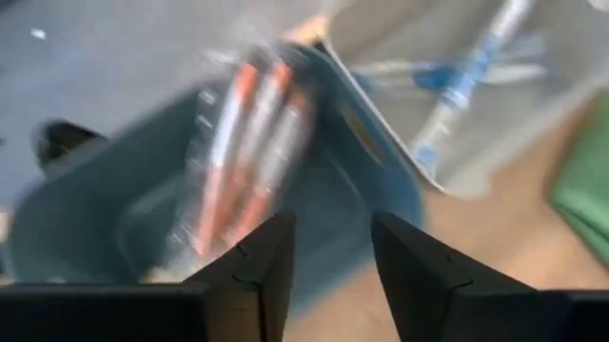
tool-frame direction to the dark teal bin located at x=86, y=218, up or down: down
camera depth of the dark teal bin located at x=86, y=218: 19.1 centimetres
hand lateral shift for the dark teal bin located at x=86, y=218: left: 14.8 centimetres
